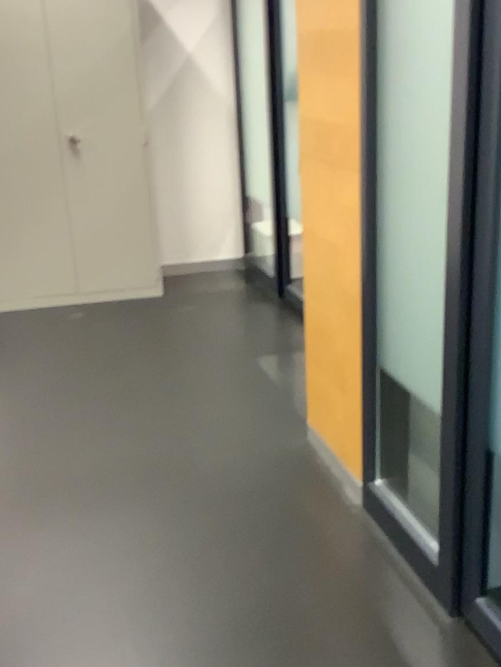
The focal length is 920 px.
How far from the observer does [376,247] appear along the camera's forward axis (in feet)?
8.87

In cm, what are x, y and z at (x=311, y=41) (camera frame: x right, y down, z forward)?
(19, -92, 294)

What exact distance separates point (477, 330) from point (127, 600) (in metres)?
1.23

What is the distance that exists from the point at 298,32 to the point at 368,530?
1.60 meters

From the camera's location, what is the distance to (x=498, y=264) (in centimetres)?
201

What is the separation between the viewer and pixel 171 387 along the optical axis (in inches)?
161

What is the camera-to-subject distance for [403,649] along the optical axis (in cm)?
224

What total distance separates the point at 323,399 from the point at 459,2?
1.62 metres

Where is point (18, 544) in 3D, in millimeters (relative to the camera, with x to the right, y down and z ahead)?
(-709, 645, 2837)

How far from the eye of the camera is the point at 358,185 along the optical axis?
268 centimetres

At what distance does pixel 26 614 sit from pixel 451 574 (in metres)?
1.13

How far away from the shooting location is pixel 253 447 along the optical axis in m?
3.44

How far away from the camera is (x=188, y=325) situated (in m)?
4.97

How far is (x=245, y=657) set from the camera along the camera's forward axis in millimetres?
2246

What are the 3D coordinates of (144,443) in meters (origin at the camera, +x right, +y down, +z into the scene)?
(-0.40, 0.42, 3.51)

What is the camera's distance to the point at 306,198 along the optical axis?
10.4ft
